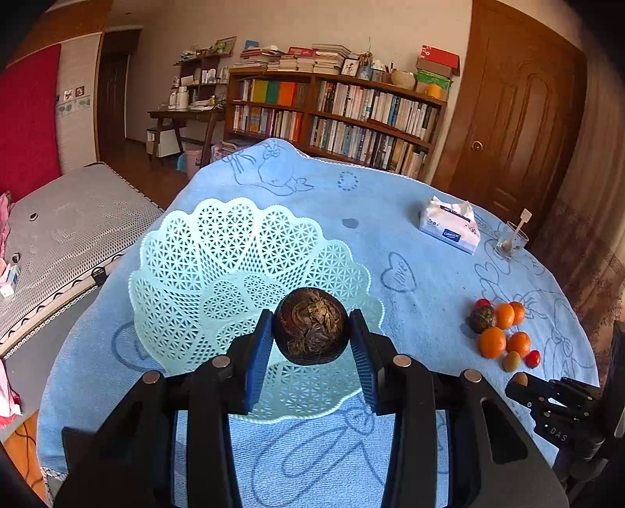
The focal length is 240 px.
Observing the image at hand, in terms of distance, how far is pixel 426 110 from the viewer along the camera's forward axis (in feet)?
3.385

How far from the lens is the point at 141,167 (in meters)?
2.288

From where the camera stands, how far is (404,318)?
259mm

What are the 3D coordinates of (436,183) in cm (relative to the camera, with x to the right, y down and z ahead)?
(81.2, -46.8, 134.6)

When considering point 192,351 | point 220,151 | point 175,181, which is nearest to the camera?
point 192,351

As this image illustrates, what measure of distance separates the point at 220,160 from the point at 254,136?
1.569 meters

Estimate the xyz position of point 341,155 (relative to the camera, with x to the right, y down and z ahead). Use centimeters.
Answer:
(19.8, -64.3, 143.4)

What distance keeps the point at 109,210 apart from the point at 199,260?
114.0 cm

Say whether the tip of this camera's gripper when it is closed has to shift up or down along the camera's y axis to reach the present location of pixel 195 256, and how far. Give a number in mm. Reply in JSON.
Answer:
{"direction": "up", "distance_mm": 34}

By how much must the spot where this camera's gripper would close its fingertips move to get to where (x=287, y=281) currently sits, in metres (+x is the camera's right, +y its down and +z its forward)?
(-0.024, -0.007, 0.128)

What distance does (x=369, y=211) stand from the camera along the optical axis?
440 mm

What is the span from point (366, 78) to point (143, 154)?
3.257 metres

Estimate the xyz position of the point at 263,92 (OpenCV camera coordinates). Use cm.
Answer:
(-36.3, -126.2, 151.9)

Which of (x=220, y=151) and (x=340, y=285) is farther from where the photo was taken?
(x=220, y=151)

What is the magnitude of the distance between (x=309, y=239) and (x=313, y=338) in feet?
0.554

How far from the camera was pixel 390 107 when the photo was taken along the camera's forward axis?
3.722 ft

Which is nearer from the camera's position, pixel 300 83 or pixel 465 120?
pixel 465 120

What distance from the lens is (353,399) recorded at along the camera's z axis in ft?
0.579

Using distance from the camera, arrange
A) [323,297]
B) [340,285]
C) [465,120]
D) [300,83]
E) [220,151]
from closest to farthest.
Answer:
[323,297], [340,285], [465,120], [300,83], [220,151]

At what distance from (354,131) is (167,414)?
1544 mm

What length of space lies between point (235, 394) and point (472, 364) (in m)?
0.277

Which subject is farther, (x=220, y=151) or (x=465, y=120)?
(x=220, y=151)

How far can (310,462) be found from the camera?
128mm

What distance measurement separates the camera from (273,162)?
413 millimetres

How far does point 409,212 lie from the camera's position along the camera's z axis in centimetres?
47.4

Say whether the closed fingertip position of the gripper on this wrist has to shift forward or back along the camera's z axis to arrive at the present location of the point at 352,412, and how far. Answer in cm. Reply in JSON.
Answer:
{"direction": "forward", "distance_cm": 3.6}

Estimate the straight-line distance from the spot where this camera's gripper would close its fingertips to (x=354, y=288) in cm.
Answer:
11.9
